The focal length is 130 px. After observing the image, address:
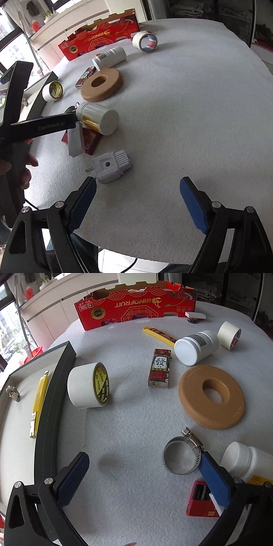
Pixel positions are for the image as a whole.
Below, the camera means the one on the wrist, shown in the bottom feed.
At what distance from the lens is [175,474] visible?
102mm

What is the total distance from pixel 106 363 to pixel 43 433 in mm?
133

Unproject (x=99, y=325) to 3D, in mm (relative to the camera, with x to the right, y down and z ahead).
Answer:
(-95, -214, 269)

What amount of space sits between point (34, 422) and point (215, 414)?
0.219 meters

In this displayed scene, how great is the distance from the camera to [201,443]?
0.107 metres

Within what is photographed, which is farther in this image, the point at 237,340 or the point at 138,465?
the point at 237,340

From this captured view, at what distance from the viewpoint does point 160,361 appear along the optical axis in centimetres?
15.8

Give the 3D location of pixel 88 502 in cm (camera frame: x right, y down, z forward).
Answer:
(-4.9, 9.0, 9.7)

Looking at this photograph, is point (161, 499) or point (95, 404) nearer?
point (161, 499)

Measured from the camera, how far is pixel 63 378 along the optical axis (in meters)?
0.165

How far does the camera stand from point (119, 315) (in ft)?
0.831

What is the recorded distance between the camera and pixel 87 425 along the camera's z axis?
0.139m

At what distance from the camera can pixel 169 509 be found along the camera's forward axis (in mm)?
87

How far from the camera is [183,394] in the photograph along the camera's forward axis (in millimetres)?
124

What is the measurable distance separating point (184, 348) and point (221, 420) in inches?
3.95

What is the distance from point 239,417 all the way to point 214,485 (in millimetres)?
79
